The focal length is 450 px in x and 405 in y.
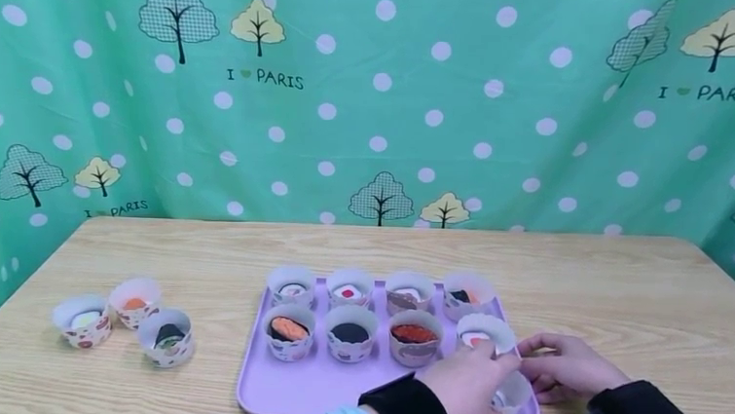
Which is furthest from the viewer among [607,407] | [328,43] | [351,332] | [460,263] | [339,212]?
[339,212]

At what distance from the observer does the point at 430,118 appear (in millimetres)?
674

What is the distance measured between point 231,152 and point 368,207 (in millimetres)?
240

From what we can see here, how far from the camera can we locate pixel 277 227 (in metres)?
0.744

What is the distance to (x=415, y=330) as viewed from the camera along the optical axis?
0.517m

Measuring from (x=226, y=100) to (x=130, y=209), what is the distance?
1.037 feet

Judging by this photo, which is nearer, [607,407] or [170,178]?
[607,407]

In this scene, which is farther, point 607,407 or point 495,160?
point 495,160

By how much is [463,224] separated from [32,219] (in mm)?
717

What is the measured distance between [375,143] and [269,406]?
0.424 meters

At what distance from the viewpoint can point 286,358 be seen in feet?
1.646

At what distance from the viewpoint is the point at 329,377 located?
494 millimetres

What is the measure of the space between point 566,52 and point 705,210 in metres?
0.360

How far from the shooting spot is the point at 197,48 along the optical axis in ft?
1.998

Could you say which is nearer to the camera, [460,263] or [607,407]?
[607,407]

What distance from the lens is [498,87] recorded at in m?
0.654

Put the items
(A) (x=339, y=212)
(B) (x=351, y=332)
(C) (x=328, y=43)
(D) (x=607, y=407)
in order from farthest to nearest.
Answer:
(A) (x=339, y=212) > (C) (x=328, y=43) > (B) (x=351, y=332) > (D) (x=607, y=407)

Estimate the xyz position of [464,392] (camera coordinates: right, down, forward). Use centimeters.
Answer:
(7.7, 16.4, 37.2)

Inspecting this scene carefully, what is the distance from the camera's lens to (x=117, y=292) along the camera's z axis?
1.775 ft

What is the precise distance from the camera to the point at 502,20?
2.001 ft

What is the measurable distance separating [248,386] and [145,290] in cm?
19.9

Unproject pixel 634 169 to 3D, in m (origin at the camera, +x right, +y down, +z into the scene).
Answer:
(0.397, -0.062, 0.726)

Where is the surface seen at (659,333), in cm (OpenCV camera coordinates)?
(35.1, 17.0, 59.0)
